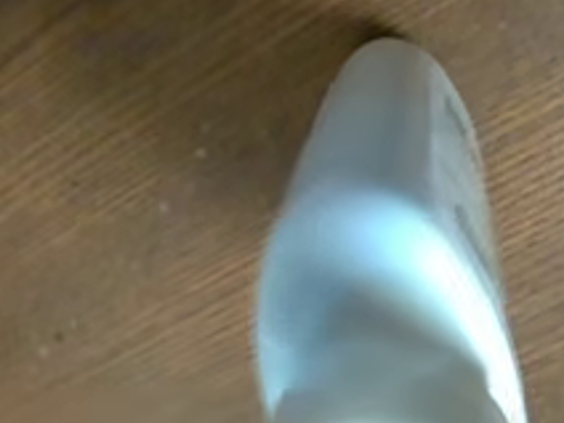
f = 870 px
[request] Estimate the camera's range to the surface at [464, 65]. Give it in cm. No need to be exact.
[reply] roughly 18 centimeters
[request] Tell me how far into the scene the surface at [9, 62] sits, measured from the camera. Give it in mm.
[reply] roughly 200 millimeters
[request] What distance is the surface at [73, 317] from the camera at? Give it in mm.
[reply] roughly 225 millimeters
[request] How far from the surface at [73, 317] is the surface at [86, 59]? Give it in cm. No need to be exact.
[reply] roughly 7 centimeters
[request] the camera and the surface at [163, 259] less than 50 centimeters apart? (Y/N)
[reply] Y
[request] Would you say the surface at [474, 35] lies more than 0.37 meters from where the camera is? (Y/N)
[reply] N
